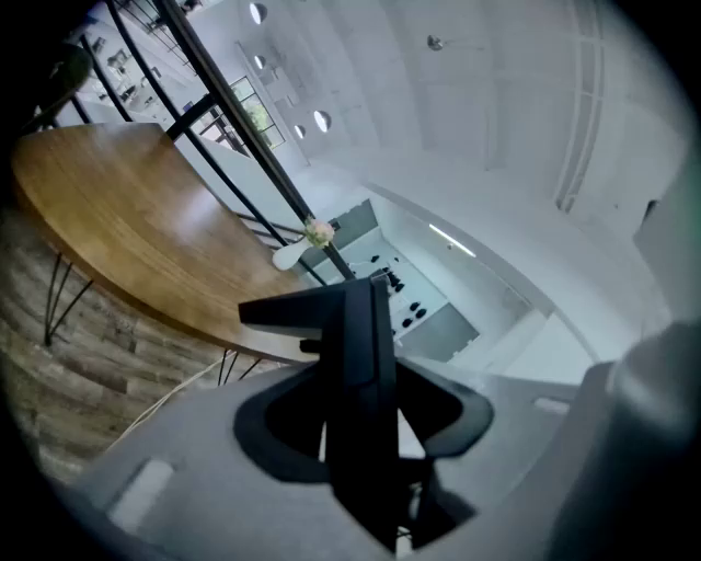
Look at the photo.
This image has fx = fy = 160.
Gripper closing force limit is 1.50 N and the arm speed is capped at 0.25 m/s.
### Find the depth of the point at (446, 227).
approximately 1.99 meters

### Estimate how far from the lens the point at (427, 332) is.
approximately 3.72 meters

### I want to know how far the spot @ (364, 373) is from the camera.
approximately 0.08 meters

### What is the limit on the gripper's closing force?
The gripper's closing force is limited to 1.50 N.

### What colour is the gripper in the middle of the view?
The gripper is black.

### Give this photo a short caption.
Gripper beside a wooden table with flowers

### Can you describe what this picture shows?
A fisheye view past a black gripper shows a wooden table with thin metal legs, a white vase holding flowers, a dark railing and a bright white room beyond.

